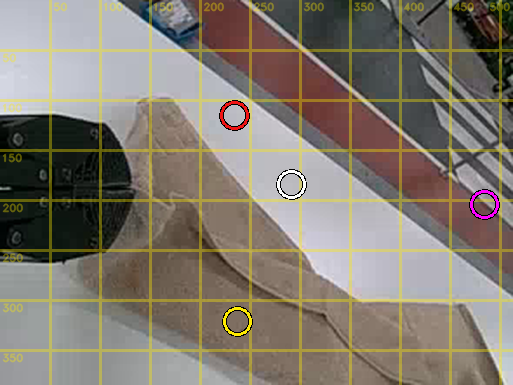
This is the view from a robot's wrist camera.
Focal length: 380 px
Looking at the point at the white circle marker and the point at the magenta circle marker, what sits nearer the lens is the point at the white circle marker.
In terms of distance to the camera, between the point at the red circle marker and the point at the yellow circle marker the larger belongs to the point at the red circle marker.
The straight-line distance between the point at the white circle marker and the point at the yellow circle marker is 23cm.
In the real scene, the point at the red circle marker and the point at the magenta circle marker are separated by 395cm, point to point.
